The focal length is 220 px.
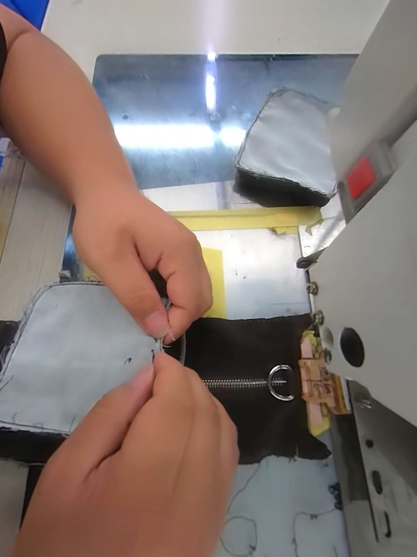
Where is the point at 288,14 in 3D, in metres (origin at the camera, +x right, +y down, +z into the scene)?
(0.200, -0.658, 0.545)

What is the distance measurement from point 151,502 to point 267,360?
14.0cm

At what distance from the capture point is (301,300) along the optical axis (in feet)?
0.731

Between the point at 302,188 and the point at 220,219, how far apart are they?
0.090m

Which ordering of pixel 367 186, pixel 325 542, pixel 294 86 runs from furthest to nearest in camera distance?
pixel 294 86 → pixel 325 542 → pixel 367 186

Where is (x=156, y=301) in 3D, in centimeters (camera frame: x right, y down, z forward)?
(-3.5, 1.5, 14.6)

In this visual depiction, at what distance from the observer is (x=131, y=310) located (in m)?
0.143

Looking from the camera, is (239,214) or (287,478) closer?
(287,478)

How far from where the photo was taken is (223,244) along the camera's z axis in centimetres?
23.9

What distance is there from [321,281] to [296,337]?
8.7 cm

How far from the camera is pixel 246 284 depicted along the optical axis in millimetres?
228

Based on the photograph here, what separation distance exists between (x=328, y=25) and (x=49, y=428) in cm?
100.7

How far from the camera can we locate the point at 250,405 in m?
0.187

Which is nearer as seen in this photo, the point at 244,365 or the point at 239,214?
the point at 244,365

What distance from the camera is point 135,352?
151mm

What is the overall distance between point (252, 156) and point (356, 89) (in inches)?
5.48

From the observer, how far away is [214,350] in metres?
0.197

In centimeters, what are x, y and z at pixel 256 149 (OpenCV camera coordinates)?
(5.4, -14.5, 24.7)

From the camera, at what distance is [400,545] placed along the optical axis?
16.3cm

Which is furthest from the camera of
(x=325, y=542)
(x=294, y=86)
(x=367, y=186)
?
(x=294, y=86)

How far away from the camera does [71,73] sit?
0.732 ft

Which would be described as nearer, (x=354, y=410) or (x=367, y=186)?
(x=367, y=186)

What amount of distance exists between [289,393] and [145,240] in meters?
0.175
